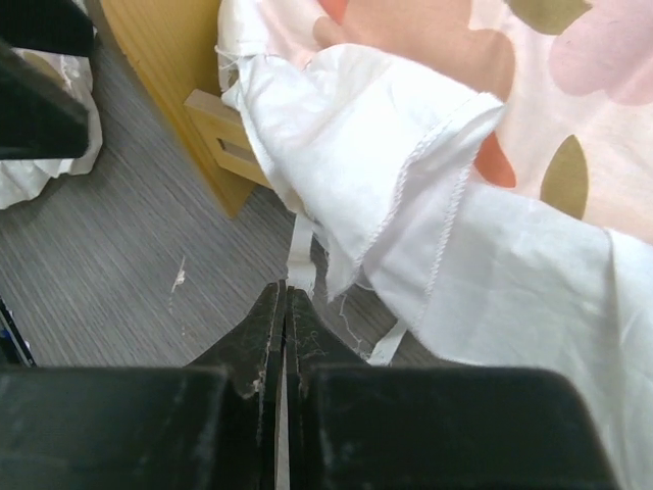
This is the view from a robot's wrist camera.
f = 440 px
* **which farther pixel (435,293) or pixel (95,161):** Pixel (95,161).
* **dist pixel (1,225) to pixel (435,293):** 11.9 inches.
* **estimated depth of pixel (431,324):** 6.7 inches.
